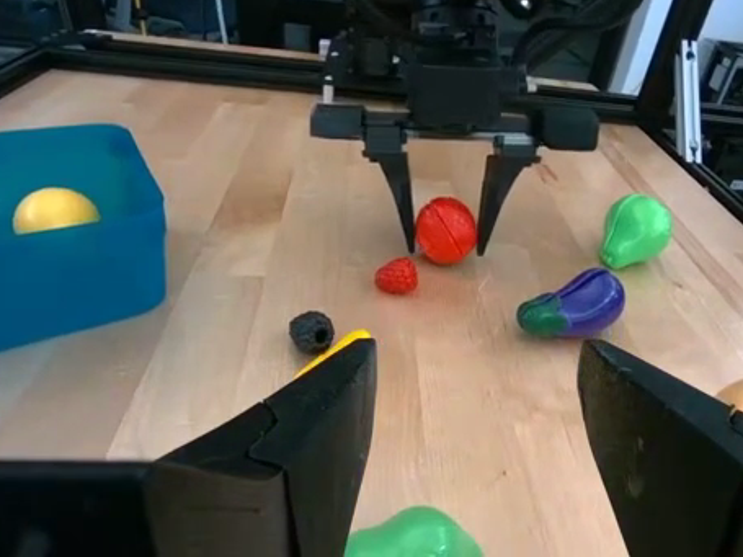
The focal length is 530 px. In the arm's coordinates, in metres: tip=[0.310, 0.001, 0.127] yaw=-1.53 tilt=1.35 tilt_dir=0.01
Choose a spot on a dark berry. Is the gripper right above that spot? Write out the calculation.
Dark berry: pixel (314, 329)
Where the gripper would land: below the picture
Error right in the picture ≈ -0.057 m
Error up in the picture ≈ 0.135 m
Picture right, in the arm's axes = (cos(yaw), sin(yaw)) = (cos(-1.53), sin(-1.53)) = (0.041, -0.999)
Picture up, in the arm's axes = (-sin(yaw), cos(yaw)) = (0.999, 0.041)
Move = error right × picture right + error up × picture up = -0.057 × (0.041, -0.999) + 0.135 × (0.999, 0.041) = (0.133, 0.062) m
Goal = tip + move = (0.310, 0.001) + (0.133, 0.062) = (0.443, 0.063) m
Length of the move = √(0.133² + 0.062²) = 0.147 m
Lined up (within 0.02 m)? 0.147 ≥ 0.02, so no
